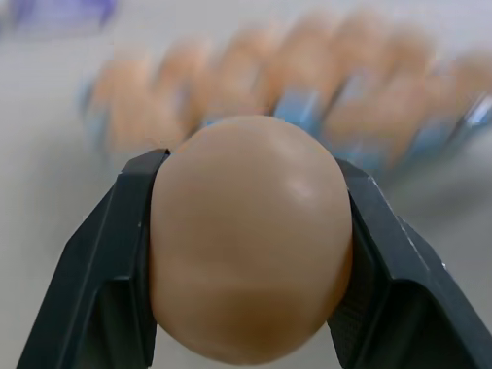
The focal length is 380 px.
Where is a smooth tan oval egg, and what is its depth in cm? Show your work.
Position in the image: (251, 218)
Endpoints: (151, 240), (350, 240)
Span in pixels = 350 - 151 = 199 px
Real span ≈ 3.4 cm
Depth = focal length * real span / span in pixels = 380 * 3.4 / 199 = 6.5 cm
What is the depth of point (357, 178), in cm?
7.8
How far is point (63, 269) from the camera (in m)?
0.06
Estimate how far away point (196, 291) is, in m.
0.06
